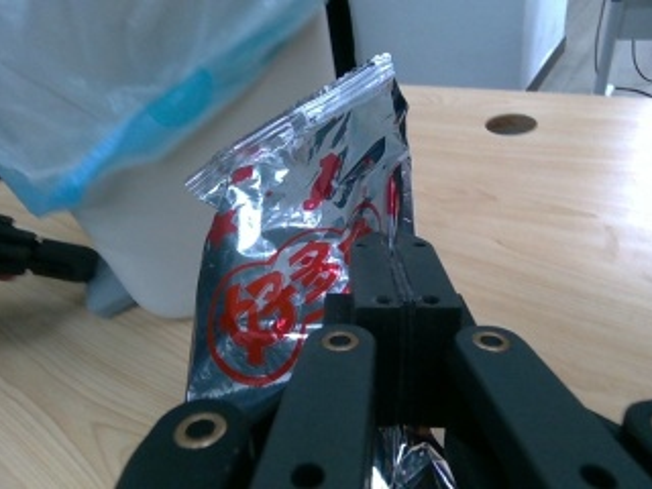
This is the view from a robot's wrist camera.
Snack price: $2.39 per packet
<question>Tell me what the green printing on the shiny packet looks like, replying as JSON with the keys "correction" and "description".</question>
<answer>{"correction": "The printing is red, not green.", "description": "Large bold characters with a curved outline around them"}</answer>
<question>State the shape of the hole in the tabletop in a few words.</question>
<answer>Round, seen as an oval</answer>
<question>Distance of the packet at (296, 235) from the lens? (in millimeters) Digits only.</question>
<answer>130</answer>
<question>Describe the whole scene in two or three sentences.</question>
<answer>A black gripper is at a shiny silver packet with red printing, above a light wooden table. To the left is a pale bin lined with a translucent bag that has a blue band. A pale floor and some cables can be seen in the background at the upper right.</answer>
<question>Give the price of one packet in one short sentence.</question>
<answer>One packet costs $2.39.</answer>
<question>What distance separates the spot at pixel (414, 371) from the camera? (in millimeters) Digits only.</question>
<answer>80</answer>
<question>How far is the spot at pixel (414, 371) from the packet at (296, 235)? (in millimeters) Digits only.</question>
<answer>62</answer>
